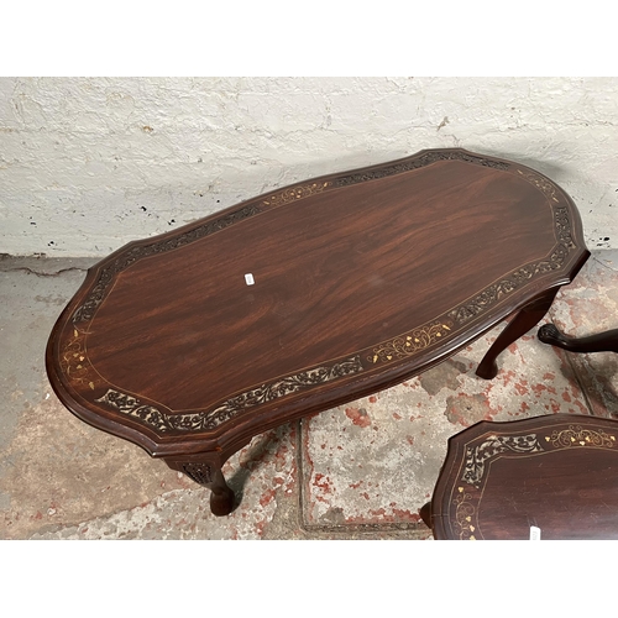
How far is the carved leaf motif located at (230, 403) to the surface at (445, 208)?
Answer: 0.65 m
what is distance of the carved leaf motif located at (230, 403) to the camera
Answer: 1.27 m
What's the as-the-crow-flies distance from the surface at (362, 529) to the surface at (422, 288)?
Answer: 0.58 m
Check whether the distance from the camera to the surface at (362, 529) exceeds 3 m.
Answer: No
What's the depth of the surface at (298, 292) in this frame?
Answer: 1.42 m
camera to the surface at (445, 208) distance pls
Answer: 1.55 m
